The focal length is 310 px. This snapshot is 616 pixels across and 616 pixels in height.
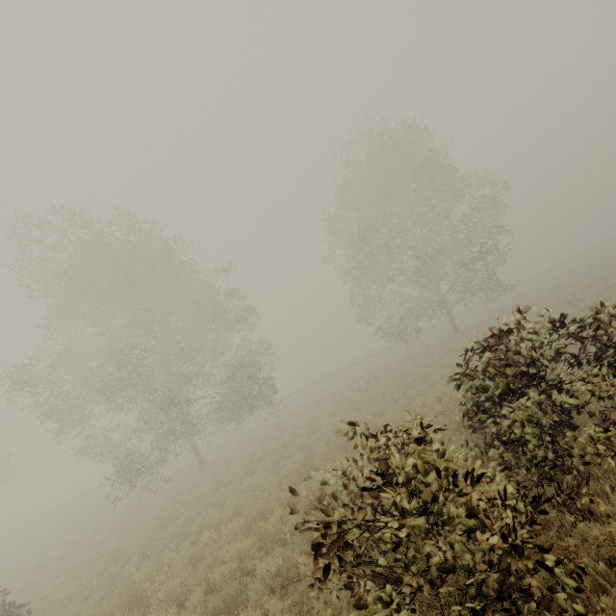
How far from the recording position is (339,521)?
8.82 feet

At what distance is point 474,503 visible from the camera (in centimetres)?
290

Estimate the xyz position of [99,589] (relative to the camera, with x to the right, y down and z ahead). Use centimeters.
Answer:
(-608, 821, 898)

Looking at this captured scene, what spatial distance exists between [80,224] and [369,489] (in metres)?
19.9

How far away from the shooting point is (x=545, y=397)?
4168mm

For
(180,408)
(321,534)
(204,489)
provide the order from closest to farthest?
(321,534) < (204,489) < (180,408)

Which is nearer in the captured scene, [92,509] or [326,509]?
[326,509]

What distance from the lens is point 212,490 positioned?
13.9 meters

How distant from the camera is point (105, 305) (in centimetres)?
1761

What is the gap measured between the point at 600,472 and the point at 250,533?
314 inches

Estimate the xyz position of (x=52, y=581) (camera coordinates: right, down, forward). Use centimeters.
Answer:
(-917, 982, 1105)

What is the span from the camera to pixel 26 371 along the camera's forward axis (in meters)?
17.7

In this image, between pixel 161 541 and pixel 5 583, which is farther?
pixel 5 583

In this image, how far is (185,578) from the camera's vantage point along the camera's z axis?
7.30m

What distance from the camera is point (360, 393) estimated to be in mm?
20766

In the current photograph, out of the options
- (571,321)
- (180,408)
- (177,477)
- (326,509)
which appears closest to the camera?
(326,509)

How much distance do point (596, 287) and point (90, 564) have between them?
29.4m

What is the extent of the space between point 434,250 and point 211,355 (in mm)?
17270

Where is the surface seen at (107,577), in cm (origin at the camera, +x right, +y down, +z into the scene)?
(-586, 786, 900)

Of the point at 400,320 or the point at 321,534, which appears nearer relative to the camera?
the point at 321,534
